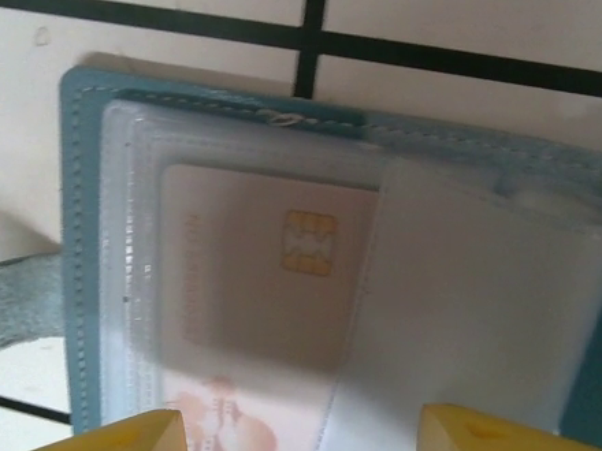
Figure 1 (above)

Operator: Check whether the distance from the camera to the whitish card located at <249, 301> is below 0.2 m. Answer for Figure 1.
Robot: Yes
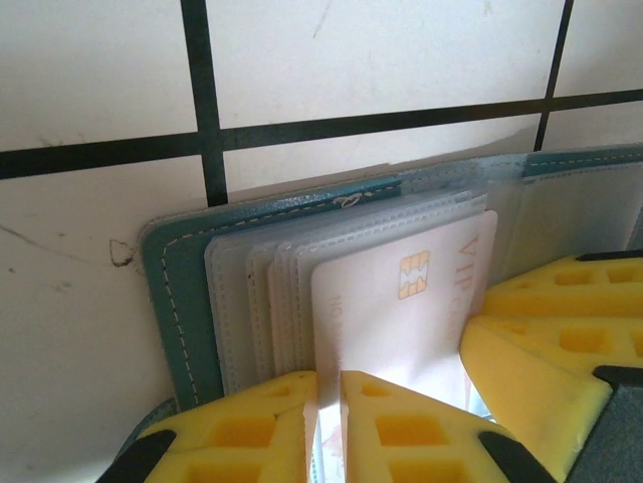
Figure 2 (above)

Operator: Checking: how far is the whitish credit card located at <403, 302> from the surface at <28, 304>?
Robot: 0.076 m
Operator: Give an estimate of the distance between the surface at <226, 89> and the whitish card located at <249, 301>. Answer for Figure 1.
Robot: 0.040 m
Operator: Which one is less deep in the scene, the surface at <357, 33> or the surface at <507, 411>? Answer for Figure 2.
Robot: The surface at <357, 33>
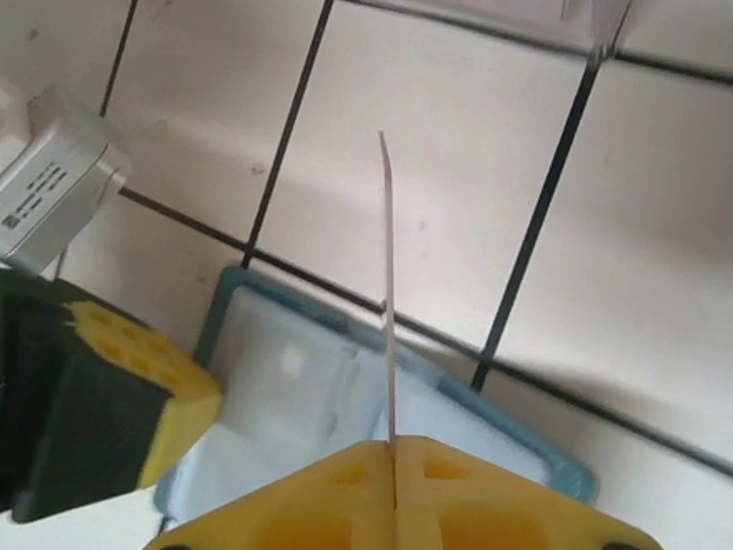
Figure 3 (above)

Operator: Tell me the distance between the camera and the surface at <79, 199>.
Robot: 0.170 m
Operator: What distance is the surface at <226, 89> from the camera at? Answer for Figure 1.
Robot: 0.100 m
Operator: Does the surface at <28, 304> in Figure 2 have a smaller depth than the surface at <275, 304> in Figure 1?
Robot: Yes
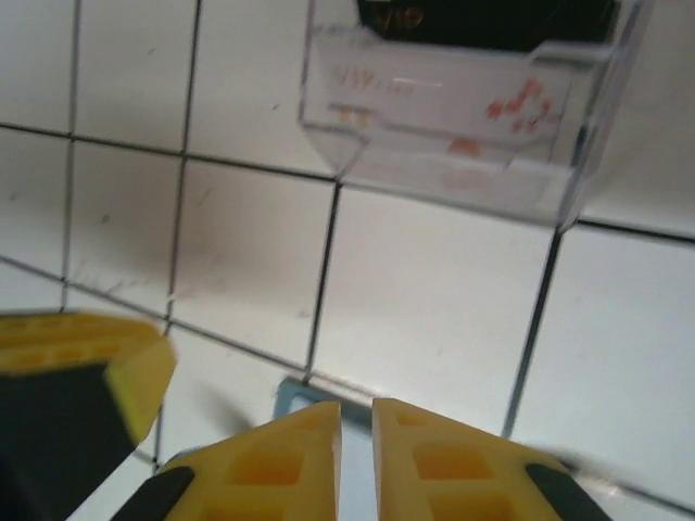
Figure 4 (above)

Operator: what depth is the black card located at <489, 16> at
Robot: 0.147 m
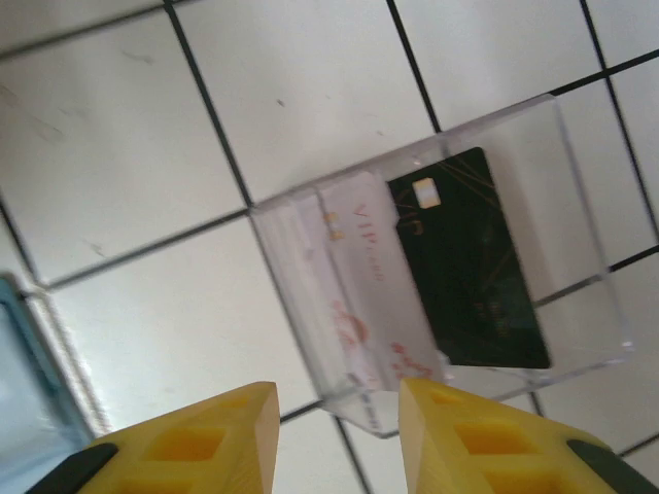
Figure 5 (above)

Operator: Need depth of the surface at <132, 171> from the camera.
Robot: 0.183 m
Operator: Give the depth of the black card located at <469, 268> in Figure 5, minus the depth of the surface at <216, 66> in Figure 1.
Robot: 0.061 m
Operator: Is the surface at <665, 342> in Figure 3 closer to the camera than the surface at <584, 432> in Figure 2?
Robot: No
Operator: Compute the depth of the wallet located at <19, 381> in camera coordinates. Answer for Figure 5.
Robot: 0.171 m
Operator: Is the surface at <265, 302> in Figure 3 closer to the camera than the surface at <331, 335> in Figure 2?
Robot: No
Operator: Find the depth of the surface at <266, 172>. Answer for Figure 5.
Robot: 0.192 m
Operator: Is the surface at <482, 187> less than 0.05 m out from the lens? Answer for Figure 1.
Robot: No
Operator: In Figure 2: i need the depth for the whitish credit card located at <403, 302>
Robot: 0.097 m
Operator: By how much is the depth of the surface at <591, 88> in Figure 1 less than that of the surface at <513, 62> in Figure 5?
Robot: 0.117 m
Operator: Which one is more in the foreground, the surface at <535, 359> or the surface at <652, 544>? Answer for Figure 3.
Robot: The surface at <652, 544>
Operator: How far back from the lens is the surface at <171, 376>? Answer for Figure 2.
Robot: 0.082 m
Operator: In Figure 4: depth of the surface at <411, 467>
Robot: 0.063 m
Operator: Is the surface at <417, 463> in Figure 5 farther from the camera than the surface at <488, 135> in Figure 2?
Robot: No
